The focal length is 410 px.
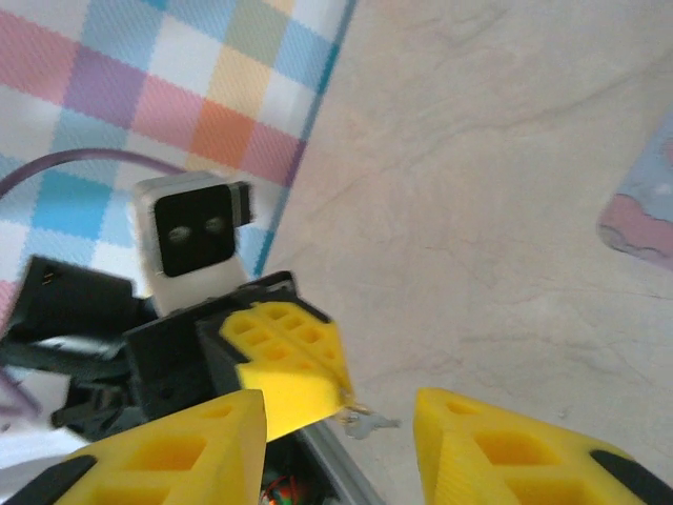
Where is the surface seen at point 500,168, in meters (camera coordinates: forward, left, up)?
(0.355, -0.145, 0.073)

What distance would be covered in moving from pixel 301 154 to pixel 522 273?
1.711 ft

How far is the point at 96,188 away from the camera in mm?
612

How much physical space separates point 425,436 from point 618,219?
176 mm

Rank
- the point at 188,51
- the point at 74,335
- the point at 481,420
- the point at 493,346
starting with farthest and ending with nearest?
1. the point at 188,51
2. the point at 493,346
3. the point at 74,335
4. the point at 481,420

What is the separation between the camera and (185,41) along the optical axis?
0.615 m

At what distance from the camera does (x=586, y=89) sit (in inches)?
12.06

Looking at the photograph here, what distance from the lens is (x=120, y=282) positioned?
25.9 cm

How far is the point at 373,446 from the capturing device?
0.401m

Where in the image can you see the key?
(371, 423)

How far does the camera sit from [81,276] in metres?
0.243

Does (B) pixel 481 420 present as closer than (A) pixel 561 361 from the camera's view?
Yes

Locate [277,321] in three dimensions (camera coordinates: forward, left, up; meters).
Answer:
(0.189, 0.025, -0.031)

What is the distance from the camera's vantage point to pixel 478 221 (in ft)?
1.182

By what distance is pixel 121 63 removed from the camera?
58.4 cm

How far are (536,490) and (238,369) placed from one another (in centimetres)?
12.2

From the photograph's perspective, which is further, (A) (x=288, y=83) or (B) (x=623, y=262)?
(A) (x=288, y=83)

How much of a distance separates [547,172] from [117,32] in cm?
58.5
